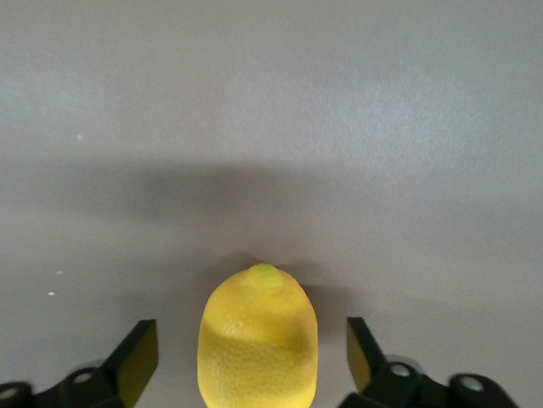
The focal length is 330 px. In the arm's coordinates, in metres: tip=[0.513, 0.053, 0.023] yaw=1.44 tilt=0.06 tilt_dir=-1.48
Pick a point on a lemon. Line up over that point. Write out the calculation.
Lemon: at (257, 340)
Going straight down, the gripper lands at: (252, 325)
Error right in the image: about 0.006 m
Error up in the image: about 0.004 m
Image right, in the arm's axes = (cos(yaw), sin(yaw)) = (cos(1.44), sin(1.44)) = (0.130, 0.991)
Image up, in the arm's axes = (-sin(yaw), cos(yaw)) = (-0.991, 0.130)
Move = error right * image right + error up * image up = 0.006 * (0.130, 0.991) + 0.004 * (-0.991, 0.130) = (-0.003, 0.006) m
New position = tip + move = (0.513, 0.053) + (-0.003, 0.006) = (0.510, 0.059) m
Distance to move = sqrt((-0.003)^2 + 0.006^2) = 0.007 m
Already lined up (within 0.02 m)? 0.007 < 0.02, so yes
